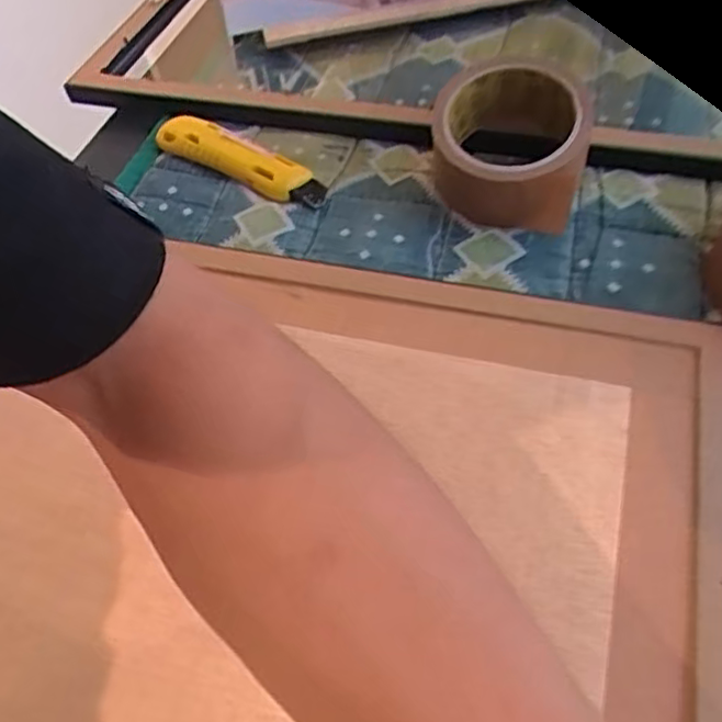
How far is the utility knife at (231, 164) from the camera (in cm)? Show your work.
Edge pixels: (162, 125), (324, 200)
Real size across the line of sight ≈ 12.7 cm
Size in the image = √((324 − 162)² + (200 − 125)²) = 179 px
Focal length ≈ 700 px
Distance from the camera = focal length × real size ÷ size in the image = 700 × 12.7 ÷ 179 = 49.7 cm
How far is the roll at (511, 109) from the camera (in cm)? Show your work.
Edge pixels: (510, 56), (510, 229)
Real size across the line of sight ≈ 10.7 cm
Size in the image = 229 − 56 = 173 px
Distance from the camera = focal length × real size ÷ size in the image = 700 × 10.7 ÷ 173 = 43.3 cm
